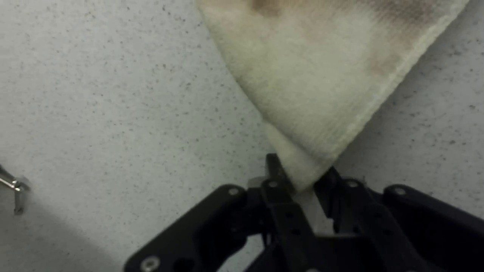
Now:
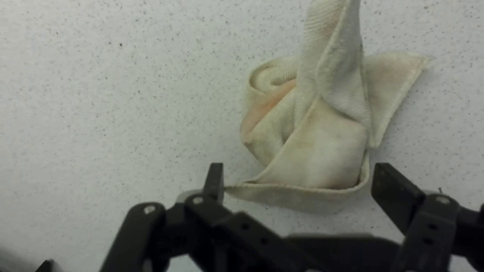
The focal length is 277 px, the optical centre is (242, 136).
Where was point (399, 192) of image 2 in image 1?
on the gripper
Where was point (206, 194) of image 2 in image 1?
on the gripper
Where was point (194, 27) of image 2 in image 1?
out of view
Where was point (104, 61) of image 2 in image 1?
out of view
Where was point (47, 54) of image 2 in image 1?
out of view
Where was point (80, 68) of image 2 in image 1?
out of view
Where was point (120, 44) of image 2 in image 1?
out of view
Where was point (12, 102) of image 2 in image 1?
out of view
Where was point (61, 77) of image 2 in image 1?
out of view
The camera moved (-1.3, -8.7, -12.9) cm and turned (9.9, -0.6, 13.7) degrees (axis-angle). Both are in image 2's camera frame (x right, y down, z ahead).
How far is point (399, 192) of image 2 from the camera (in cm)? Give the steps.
Same point in image 1: it moves with the camera, so can't triangulate
Depth by eye: about 13.1 cm
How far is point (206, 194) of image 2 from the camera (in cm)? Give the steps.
Same point in image 1: it moves with the camera, so can't triangulate
Depth by eye: about 12.0 cm
